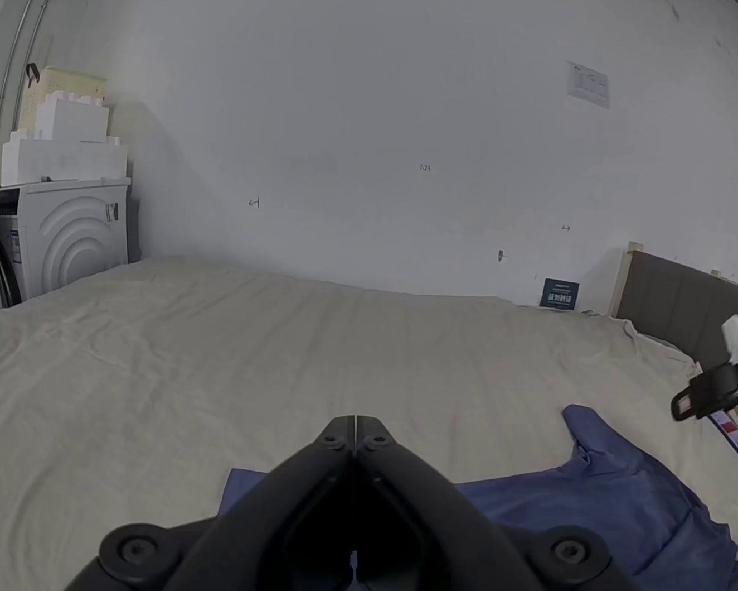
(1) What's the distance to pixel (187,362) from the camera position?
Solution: About 19.8 inches from the camera.
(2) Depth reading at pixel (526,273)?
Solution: Depth: 45.8 inches.
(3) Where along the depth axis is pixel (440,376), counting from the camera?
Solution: 23.4 inches.
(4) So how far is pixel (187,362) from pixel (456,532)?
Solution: Best guess: 22.6 inches.
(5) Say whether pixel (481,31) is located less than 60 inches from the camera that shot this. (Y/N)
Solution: Y
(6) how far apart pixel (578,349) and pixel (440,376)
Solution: About 19.2 inches, straight-line.
